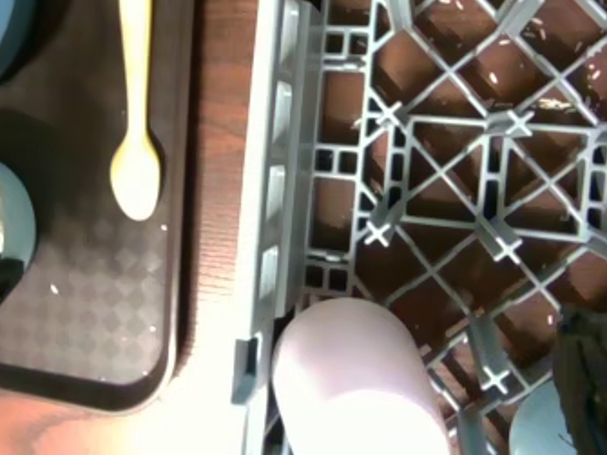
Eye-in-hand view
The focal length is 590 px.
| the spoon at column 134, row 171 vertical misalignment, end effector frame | 9.8 cm down |
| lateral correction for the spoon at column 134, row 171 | left |
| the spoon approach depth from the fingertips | 26.3 cm |
